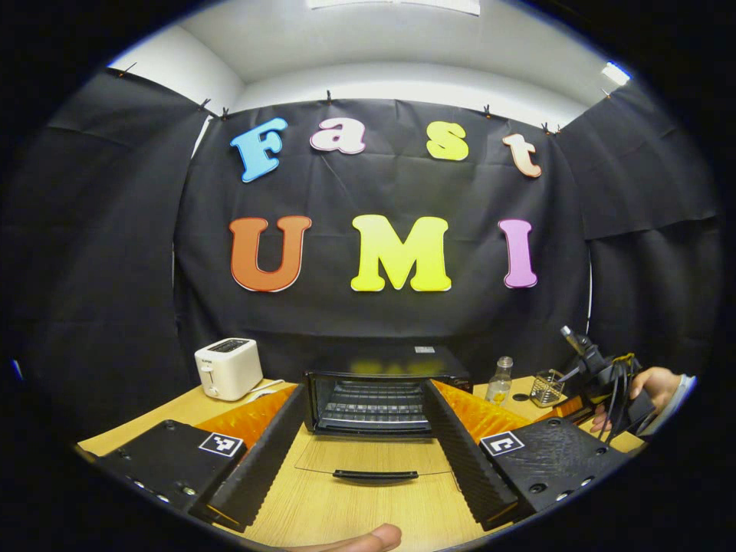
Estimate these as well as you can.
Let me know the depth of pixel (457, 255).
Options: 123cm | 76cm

76cm

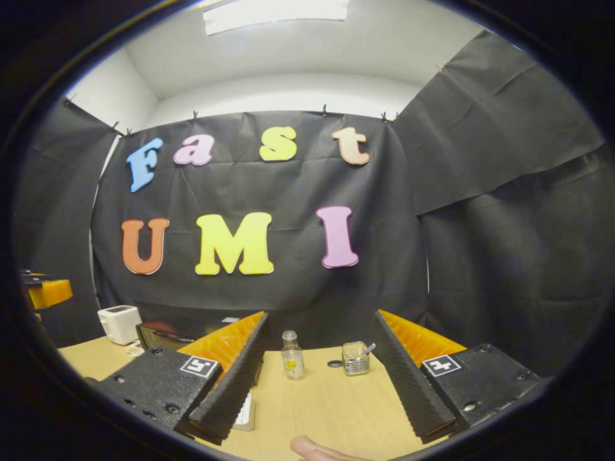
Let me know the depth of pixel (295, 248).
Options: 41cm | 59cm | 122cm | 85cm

85cm

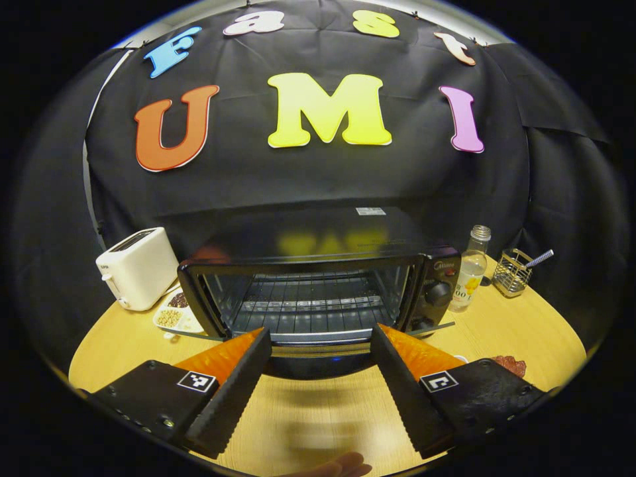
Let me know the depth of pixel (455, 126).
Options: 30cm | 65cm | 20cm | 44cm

44cm

